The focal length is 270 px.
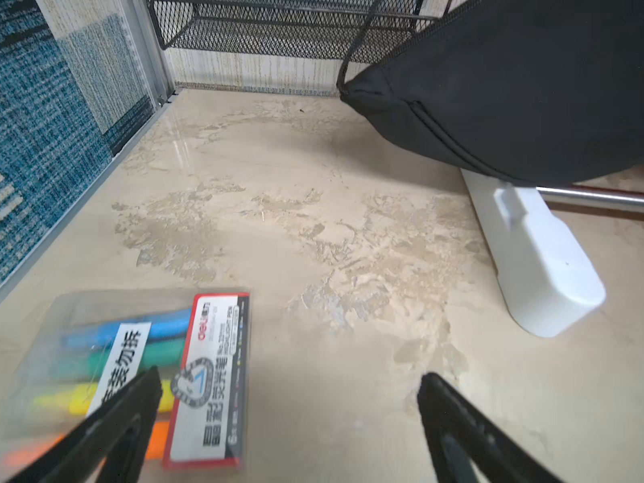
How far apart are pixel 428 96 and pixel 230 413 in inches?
8.74

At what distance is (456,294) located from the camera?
0.23 metres

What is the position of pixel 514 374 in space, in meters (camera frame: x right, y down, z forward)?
(0.121, 0.079, 0.190)

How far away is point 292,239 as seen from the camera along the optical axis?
24.4 centimetres

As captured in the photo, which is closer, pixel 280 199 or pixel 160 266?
pixel 160 266

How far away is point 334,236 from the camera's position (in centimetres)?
25.1

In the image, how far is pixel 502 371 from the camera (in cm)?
19.0

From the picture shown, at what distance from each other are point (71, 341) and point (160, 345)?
0.07 metres

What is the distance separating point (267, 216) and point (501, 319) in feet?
0.67

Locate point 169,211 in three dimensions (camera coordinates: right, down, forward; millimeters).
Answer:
(-152, -28, 252)

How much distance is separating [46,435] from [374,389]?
0.18 metres

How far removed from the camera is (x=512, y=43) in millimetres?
182

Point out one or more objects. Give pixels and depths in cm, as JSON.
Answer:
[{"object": "black bag", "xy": [524, 83], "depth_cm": 19.2}, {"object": "highlighter pack", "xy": [207, 354], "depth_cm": 15.7}]

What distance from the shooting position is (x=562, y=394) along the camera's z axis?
0.19 metres

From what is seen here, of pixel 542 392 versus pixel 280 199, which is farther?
pixel 280 199

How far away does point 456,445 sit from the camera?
0.09m

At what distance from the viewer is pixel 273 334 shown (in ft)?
0.61

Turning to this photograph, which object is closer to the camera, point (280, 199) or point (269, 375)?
point (269, 375)
